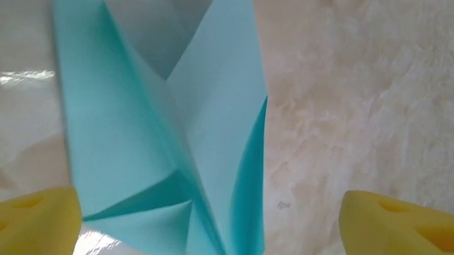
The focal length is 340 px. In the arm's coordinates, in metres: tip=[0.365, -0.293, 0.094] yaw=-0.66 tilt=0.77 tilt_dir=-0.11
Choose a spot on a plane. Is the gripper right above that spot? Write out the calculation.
Plane: pixel (197, 132)
Spot straight below the gripper: (102, 146)
Error right in the image ≈ 0.050 m
Error up in the image ≈ 0.001 m
Image right, in the arm's axes = (cos(yaw), sin(yaw)) = (cos(-0.66), sin(-0.66)) = (0.790, -0.613)
Image up, in the arm's axes = (-sin(yaw), cos(yaw)) = (0.613, 0.790)
Move = error right × image right + error up × image up = 0.050 × (0.790, -0.613) + 0.001 × (0.613, 0.790) = (0.040, -0.030) m
Target = tip + move = (0.365, -0.293) + (0.040, -0.030) = (0.405, -0.323) m
Distance to move = √(0.040² + (-0.030)²) = 0.050 m
Lined up (within 0.02 m)? 0.050 ≥ 0.02, so no
